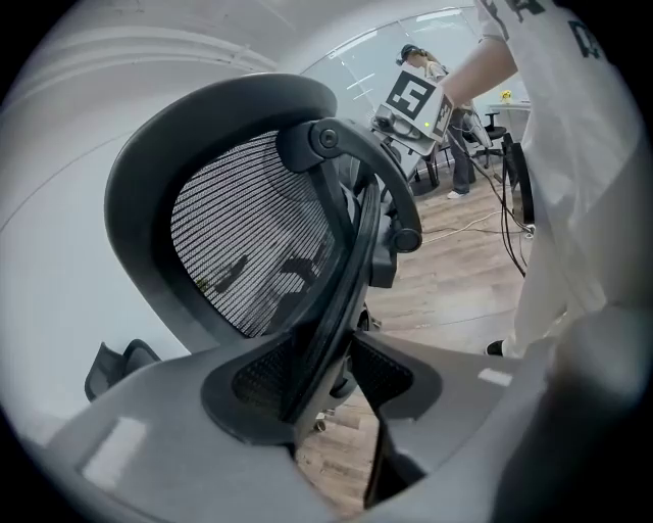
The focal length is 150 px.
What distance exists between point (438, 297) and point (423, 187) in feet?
5.60

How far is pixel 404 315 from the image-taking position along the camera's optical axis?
935mm

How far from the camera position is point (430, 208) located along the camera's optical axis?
4.820 ft

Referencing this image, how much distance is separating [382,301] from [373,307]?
7.9 cm

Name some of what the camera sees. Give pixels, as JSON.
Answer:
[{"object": "office chair", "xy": [245, 240]}]

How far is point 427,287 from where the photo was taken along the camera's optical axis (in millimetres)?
955

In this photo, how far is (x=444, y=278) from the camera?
35.85 inches

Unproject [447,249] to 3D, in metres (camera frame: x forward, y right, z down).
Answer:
(1.035, 0.987, -0.066)

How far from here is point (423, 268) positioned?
1074 mm

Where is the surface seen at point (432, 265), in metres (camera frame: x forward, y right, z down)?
(1.042, 0.834, 0.054)

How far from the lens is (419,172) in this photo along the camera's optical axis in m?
2.14

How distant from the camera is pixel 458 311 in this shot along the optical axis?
0.72 m

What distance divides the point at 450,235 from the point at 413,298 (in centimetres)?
67.5

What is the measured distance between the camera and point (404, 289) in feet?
3.49

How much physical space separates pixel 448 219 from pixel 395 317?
108.2cm
